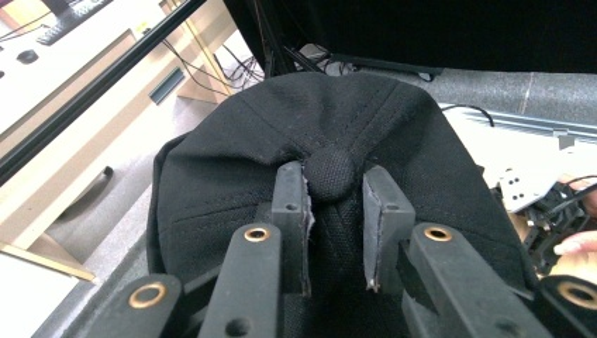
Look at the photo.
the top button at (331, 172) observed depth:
0.10 meters.
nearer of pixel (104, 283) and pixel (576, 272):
Pixel (576, 272).
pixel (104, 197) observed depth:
1.72 meters.
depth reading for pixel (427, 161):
0.13 meters.
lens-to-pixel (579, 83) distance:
1.24 meters.
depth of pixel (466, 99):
1.36 meters.
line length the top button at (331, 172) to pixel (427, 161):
0.05 meters.
